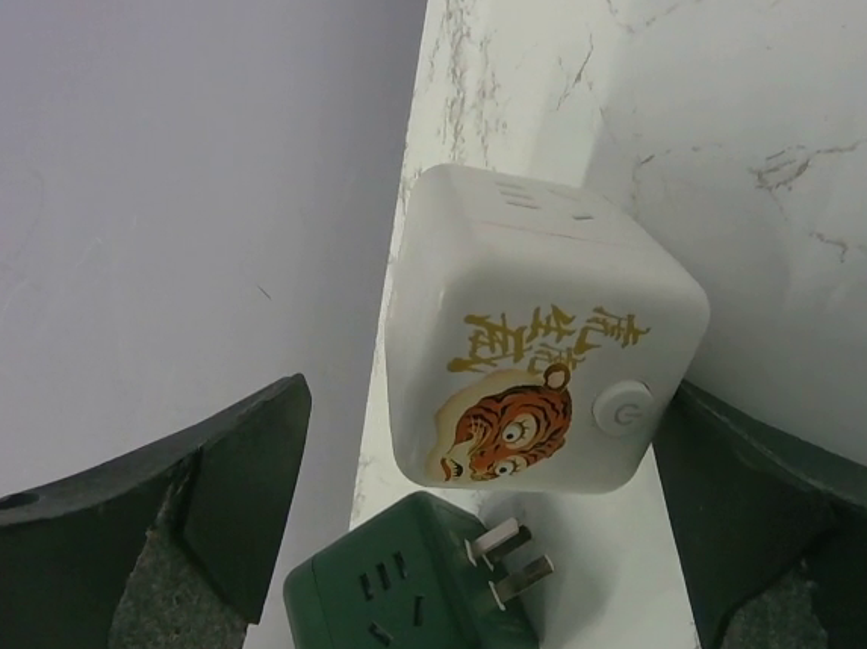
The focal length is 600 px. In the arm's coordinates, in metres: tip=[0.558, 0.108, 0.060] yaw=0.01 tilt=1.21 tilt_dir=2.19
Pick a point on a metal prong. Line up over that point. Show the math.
Metal prong: pixel (516, 583)
Going straight down, the gripper lands at: (596, 377)
Offset right in the picture ≈ -0.028 m
Offset up in the picture ≈ -0.069 m
Picture right, in the arm's axes = (cos(yaw), sin(yaw)) = (cos(0.01), sin(0.01)) = (1.000, 0.010)
Picture up, in the arm's axes = (-sin(yaw), cos(yaw)) = (-0.010, 1.000)
Move = offset right × picture right + offset up × picture up = -0.028 × (1.000, 0.010) + (-0.069) × (-0.010, 1.000) = (-0.027, -0.069) m
Goal = tip + move = (0.558, 0.108) + (-0.027, -0.069) = (0.531, 0.039) m
Length of the move = √((-0.027)² + (-0.069)²) = 0.074 m
Lined up before moving (within 0.02 m)? 0.074 ≥ 0.02, so no
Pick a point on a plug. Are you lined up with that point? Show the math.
Plug: pixel (412, 595)
Going straight down, the gripper lands at: (596, 377)
Offset right in the picture ≈ -0.029 m
Offset up in the picture ≈ -0.064 m
Picture right, in the arm's axes = (cos(yaw), sin(yaw)) = (cos(0.01), sin(0.01)) = (1.000, 0.010)
Picture up, in the arm's axes = (-sin(yaw), cos(yaw)) = (-0.010, 1.000)
Move = offset right × picture right + offset up × picture up = -0.029 × (1.000, 0.010) + (-0.064) × (-0.010, 1.000) = (-0.028, -0.064) m
Goal = tip + move = (0.558, 0.108) + (-0.028, -0.064) = (0.530, 0.044) m
Length of the move = √((-0.028)² + (-0.064)²) = 0.070 m
Lined up (within 0.02 m)? 0.070 ≥ 0.02, so no
